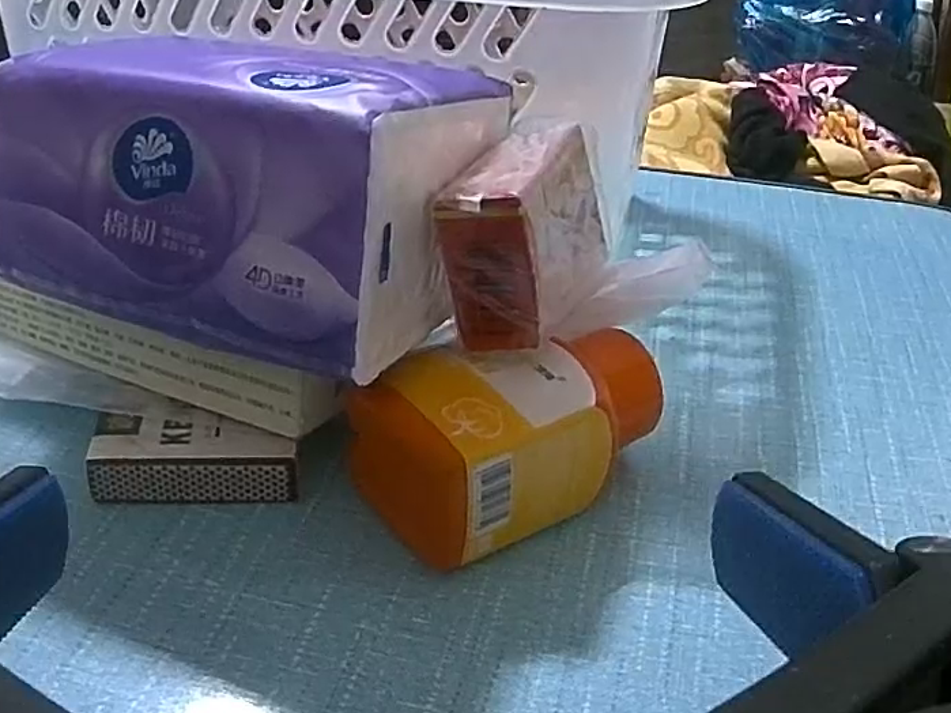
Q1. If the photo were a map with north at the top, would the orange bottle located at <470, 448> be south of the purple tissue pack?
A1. Yes

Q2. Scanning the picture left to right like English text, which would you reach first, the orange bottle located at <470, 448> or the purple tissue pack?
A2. The purple tissue pack

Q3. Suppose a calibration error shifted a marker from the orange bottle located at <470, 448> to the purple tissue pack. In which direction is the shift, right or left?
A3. Left

